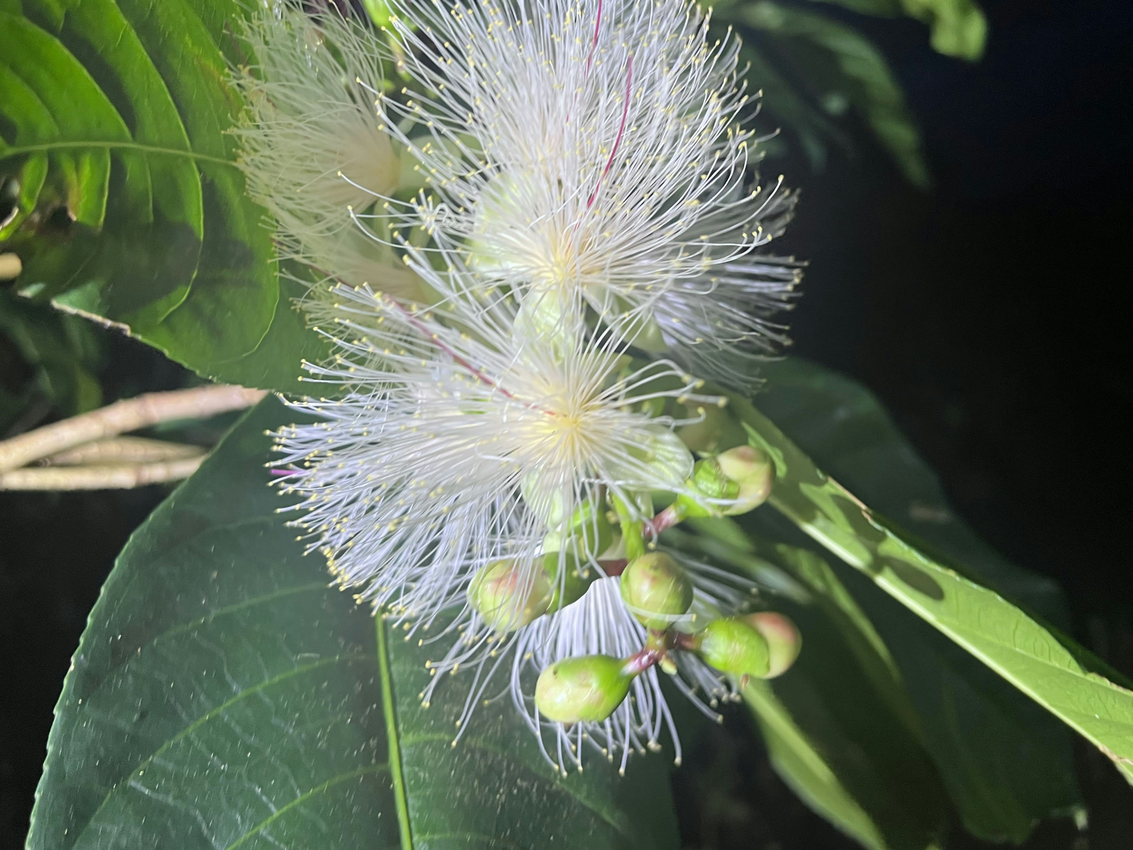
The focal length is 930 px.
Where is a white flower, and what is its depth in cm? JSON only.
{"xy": [466, 443], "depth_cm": 12.7}
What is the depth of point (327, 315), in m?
0.13
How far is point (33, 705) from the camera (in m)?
0.15
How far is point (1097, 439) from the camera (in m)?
0.19
